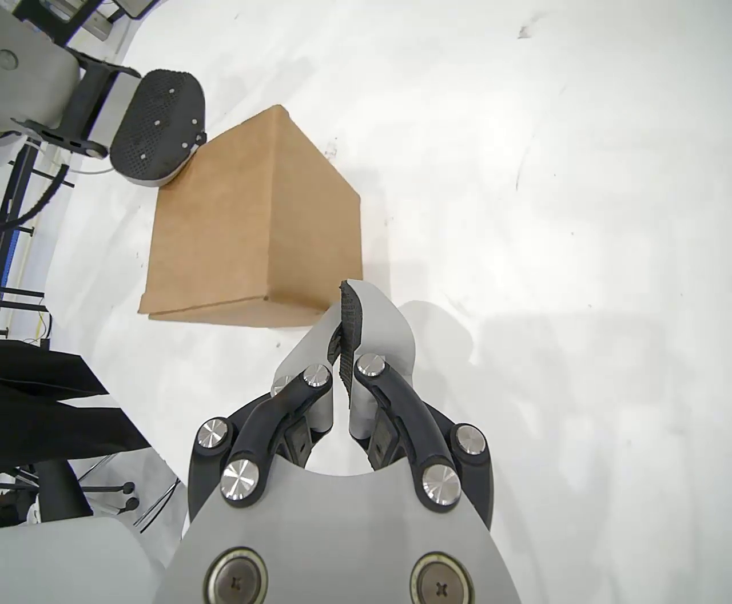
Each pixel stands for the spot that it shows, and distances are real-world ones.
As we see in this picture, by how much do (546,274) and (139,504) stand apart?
1.802 meters

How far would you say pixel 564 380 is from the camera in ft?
0.360

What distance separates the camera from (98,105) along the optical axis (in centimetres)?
12.7

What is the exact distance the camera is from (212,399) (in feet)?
0.700

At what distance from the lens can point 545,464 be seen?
0.357 ft

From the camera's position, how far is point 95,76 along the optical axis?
12.5 cm

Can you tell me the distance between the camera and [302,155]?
0.411 feet

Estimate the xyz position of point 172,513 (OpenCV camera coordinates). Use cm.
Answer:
(-74.2, 88.7, 110.8)

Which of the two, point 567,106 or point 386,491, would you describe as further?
point 567,106

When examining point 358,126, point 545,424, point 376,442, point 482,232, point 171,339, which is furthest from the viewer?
point 171,339

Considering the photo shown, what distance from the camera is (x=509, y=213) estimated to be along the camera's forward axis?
129 millimetres

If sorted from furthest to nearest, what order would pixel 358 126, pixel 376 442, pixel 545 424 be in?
pixel 358 126
pixel 545 424
pixel 376 442

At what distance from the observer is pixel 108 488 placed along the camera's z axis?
1.263 metres

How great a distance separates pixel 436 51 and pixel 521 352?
0.613 ft

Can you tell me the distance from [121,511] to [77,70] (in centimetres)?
179.6

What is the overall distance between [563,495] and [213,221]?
18.5cm

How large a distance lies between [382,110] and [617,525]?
240 mm

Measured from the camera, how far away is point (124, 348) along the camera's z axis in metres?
0.297

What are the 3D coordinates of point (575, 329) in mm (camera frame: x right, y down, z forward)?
(94, 12, 110)

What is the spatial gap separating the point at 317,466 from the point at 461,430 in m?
0.117

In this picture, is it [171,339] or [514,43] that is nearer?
[514,43]

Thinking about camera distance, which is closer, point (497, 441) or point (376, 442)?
point (376, 442)

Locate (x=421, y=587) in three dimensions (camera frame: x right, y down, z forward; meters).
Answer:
(0.012, 0.049, 0.045)
